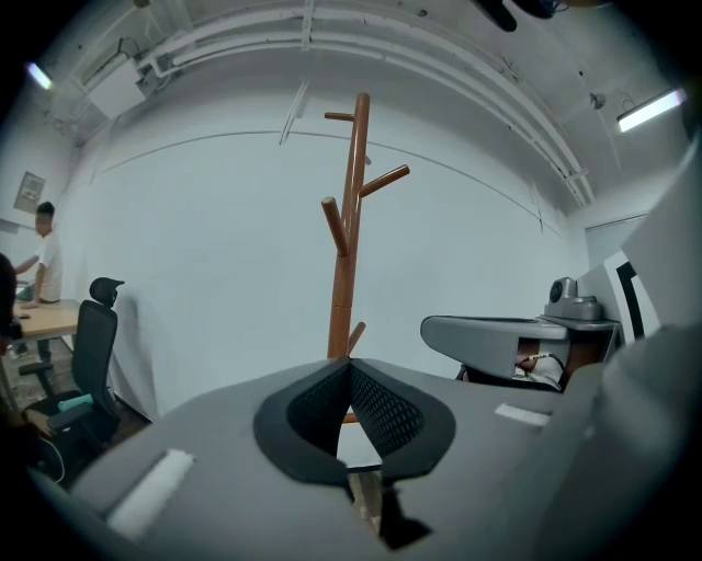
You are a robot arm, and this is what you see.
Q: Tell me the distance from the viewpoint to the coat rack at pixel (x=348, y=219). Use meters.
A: Maybe 0.246 m.
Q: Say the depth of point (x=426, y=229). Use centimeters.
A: Approximately 86.2 cm.
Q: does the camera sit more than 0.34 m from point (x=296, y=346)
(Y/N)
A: Y
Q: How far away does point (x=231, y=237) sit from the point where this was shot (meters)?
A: I'd say 0.705 m.
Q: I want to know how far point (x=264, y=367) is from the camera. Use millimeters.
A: Approximately 701 mm.
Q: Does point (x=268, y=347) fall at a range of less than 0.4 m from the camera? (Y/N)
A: N
